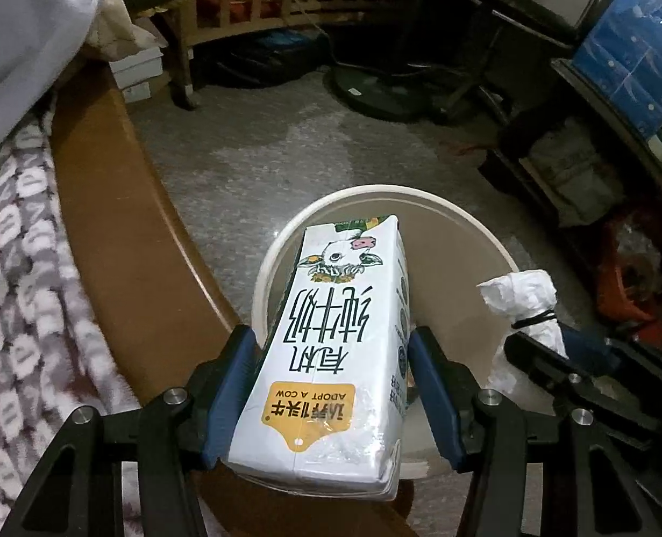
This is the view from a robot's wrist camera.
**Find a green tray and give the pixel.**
I don't see the green tray anywhere in the frame.

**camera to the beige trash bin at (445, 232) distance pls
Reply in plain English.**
Looks like 33.8 cm.

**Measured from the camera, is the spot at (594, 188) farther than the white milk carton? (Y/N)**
Y

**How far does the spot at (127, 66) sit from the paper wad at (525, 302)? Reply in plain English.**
I get 98.0 cm.

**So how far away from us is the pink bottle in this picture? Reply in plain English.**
I don't see any pink bottle in this image.

